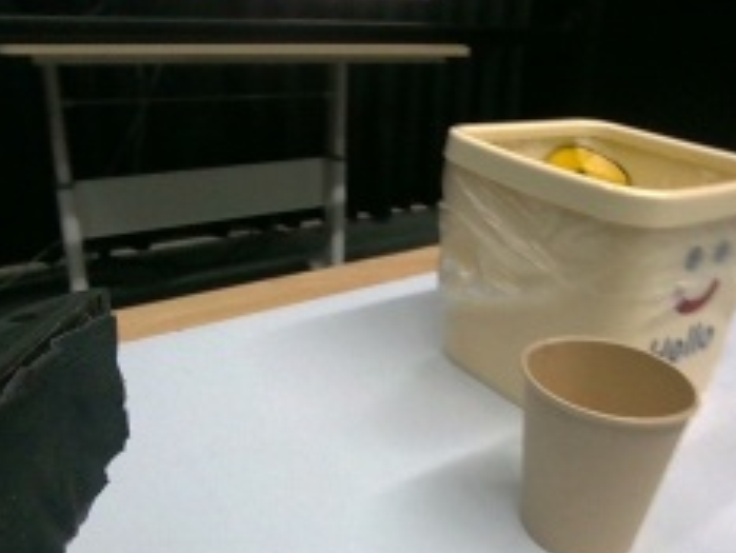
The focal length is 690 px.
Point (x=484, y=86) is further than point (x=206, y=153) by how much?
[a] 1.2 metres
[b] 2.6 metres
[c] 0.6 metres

[c] 0.6 metres

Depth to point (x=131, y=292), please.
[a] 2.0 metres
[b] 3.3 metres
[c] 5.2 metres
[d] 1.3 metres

[a] 2.0 metres

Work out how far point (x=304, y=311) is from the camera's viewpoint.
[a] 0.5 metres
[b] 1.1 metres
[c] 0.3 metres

[a] 0.5 metres

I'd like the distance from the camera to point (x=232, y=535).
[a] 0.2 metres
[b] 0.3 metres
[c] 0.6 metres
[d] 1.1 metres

[b] 0.3 metres

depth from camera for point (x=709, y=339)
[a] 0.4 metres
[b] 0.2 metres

[a] 0.4 metres

